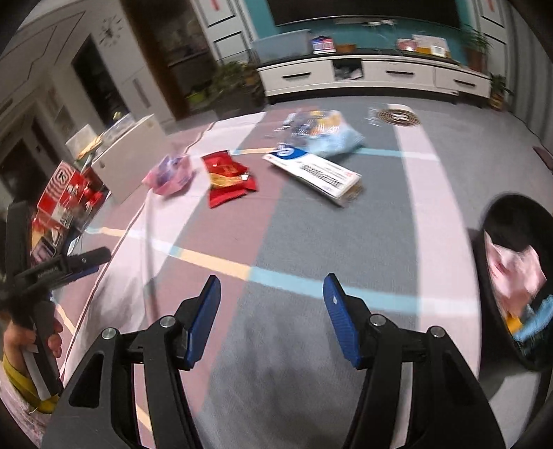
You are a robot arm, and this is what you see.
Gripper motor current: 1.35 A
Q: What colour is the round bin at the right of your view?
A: The round bin is black.
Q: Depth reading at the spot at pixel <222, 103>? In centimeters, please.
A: 157.8
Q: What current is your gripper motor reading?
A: 1.35 A
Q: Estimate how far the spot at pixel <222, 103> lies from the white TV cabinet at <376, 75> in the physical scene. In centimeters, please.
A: 127.8
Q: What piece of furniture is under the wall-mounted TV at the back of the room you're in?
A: A white cabinet with drawers
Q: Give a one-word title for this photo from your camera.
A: Tabletop
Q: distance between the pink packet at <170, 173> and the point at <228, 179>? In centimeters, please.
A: 10.9
